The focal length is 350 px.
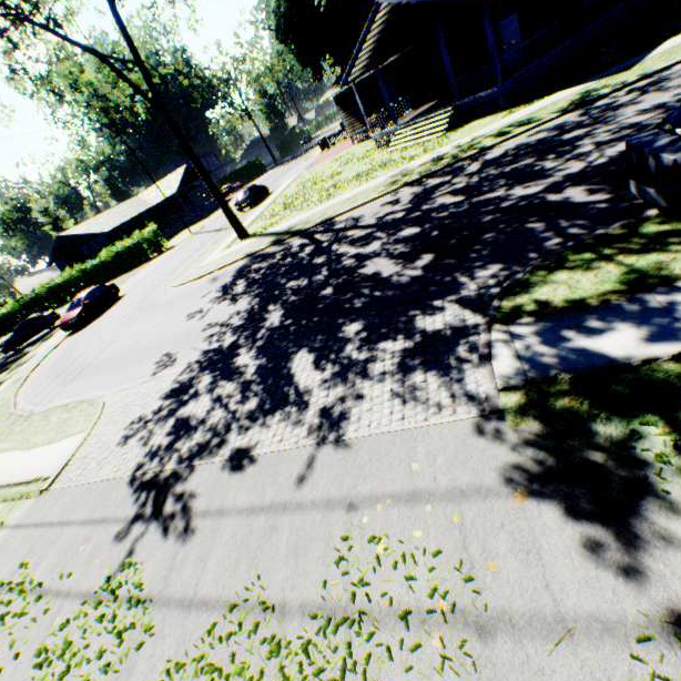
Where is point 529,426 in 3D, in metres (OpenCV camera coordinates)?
(2.19, 0.99, 4.10)

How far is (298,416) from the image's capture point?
613cm

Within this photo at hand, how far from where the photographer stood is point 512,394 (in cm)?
443

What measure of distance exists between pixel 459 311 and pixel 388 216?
7.24 meters

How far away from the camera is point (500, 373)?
15.6 feet

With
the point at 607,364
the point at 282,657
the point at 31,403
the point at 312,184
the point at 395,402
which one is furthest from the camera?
the point at 312,184

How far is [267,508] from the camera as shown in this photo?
16.2 feet

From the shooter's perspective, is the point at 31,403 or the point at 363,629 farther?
the point at 31,403

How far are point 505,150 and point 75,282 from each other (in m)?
48.7

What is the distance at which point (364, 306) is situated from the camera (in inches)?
320

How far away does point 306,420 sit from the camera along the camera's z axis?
595 centimetres

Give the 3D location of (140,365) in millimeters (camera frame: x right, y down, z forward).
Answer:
(-6905, 859, 12264)

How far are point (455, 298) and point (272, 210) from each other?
22738 millimetres

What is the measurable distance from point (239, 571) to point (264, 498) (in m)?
0.94

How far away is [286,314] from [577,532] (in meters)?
8.00

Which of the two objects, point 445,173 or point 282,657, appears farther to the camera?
point 445,173

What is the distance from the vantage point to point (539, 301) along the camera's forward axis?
549 centimetres

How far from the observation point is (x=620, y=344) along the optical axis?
426 centimetres

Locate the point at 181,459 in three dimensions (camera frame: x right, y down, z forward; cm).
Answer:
(-303, 227, 678)

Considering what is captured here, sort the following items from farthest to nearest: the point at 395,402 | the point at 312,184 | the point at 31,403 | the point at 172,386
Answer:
the point at 312,184
the point at 31,403
the point at 172,386
the point at 395,402

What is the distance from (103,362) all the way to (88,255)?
1553 inches

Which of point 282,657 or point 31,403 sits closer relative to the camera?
point 282,657

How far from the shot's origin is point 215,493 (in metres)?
5.65
